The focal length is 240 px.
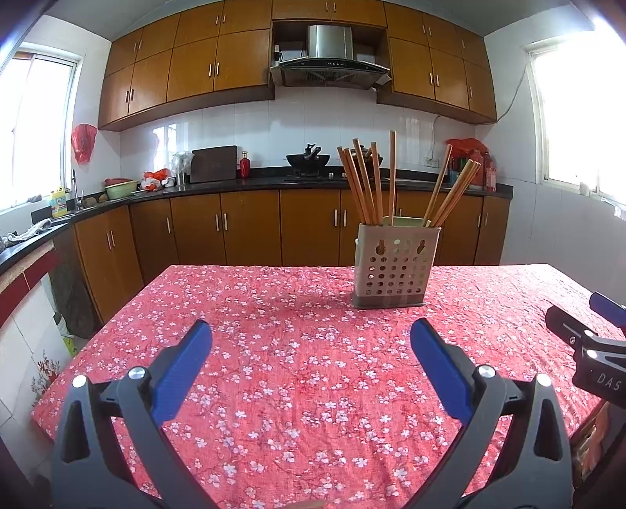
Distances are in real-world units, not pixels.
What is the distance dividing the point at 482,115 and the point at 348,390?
7.848 ft

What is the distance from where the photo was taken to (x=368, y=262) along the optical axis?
363 mm

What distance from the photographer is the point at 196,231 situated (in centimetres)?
148.1

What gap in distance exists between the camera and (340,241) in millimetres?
1581

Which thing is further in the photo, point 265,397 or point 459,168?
point 459,168

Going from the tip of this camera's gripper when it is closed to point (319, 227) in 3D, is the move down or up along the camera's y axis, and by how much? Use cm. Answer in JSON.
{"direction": "up", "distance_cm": 21.7}

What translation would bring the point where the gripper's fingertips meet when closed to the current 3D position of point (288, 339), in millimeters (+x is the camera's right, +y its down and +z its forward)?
(-33, 82, 188)

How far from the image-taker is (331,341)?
316 mm

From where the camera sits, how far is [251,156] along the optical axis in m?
1.874

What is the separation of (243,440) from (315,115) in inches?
83.33

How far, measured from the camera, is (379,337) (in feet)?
1.050

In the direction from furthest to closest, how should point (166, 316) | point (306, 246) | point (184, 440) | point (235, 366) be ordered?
point (306, 246) → point (166, 316) → point (235, 366) → point (184, 440)

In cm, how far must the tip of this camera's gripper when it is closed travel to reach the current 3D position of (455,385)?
8.4

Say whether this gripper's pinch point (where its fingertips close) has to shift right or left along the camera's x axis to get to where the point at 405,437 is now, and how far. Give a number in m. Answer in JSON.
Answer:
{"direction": "right", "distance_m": 0.090}

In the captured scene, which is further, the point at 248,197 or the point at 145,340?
the point at 248,197

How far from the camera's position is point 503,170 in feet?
5.195

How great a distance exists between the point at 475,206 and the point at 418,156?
74.0 cm

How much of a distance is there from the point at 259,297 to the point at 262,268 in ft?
0.421

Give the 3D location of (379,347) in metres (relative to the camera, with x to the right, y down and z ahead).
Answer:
(0.090, 0.124, 0.299)

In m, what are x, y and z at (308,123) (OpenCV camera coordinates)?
(-0.036, -1.116, 1.812)

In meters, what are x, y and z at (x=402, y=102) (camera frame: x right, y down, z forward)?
(0.768, -1.306, 1.645)

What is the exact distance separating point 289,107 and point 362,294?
1.920m

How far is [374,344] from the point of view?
306 mm

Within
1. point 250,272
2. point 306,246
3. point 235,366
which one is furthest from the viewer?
point 306,246

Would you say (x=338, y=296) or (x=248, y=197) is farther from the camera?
(x=248, y=197)

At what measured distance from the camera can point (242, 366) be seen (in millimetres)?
265

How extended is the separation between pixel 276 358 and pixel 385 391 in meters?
0.139
